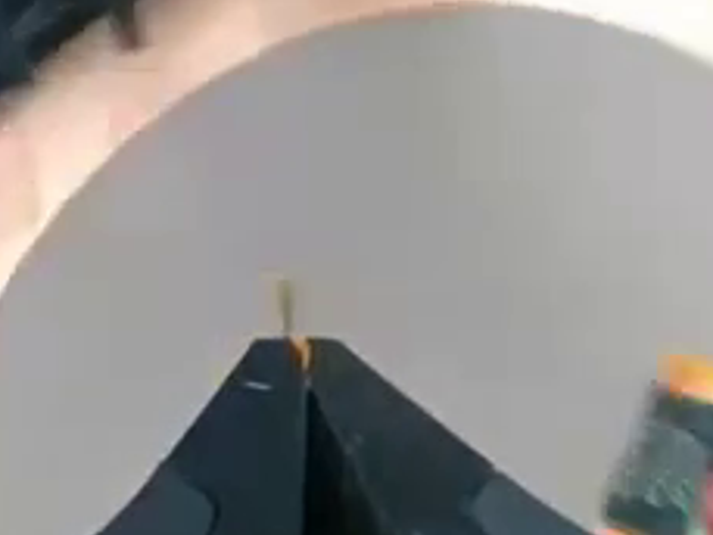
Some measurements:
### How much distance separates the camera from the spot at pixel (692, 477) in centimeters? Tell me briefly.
The spot at pixel (692, 477) appears at a camera distance of 29.6 cm.

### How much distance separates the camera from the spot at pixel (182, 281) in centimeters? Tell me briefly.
The spot at pixel (182, 281) appears at a camera distance of 43.1 cm.

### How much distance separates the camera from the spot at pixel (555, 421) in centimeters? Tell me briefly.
The spot at pixel (555, 421) appears at a camera distance of 32.6 cm.

